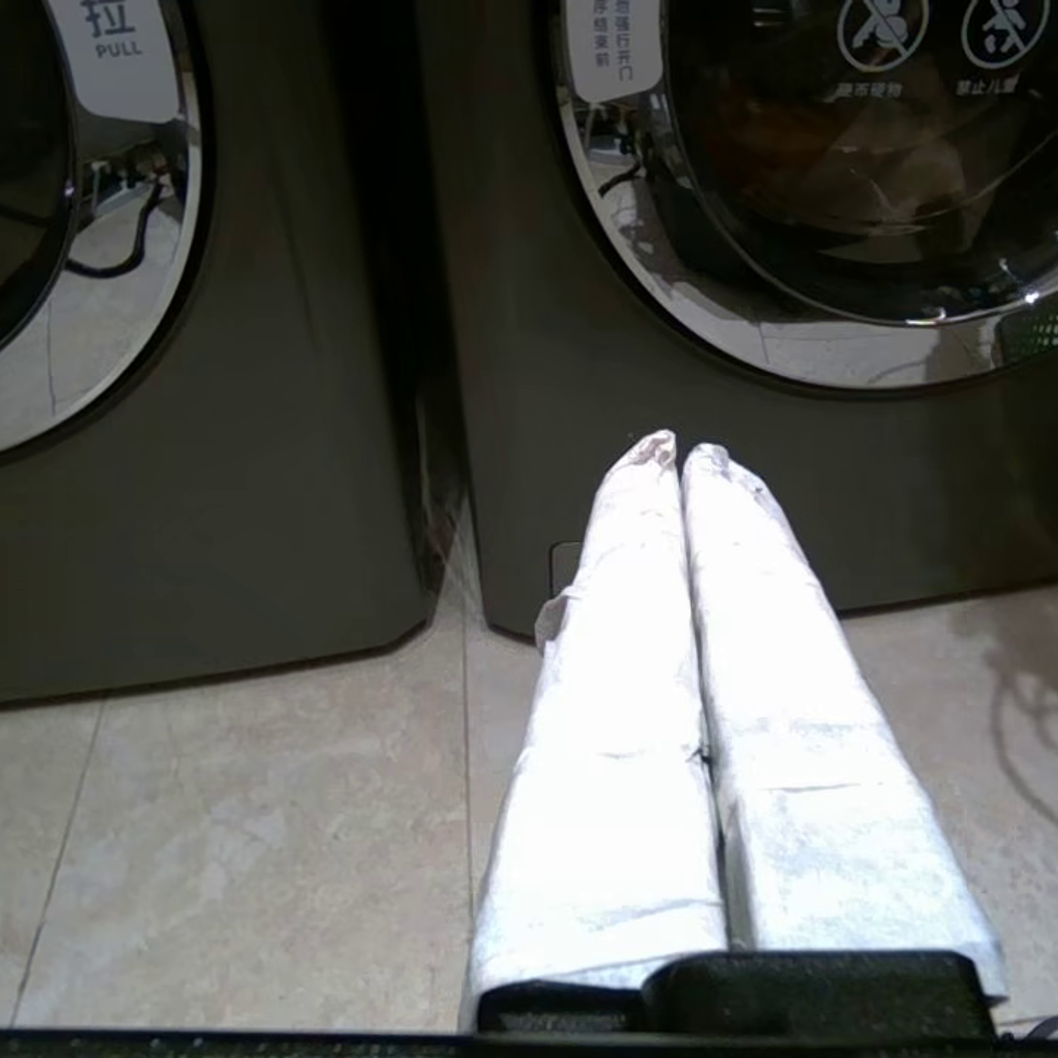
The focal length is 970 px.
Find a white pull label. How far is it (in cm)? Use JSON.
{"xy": [620, 60], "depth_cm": 55.8}
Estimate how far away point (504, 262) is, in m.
0.652
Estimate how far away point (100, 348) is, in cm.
64.1
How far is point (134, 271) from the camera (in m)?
0.612
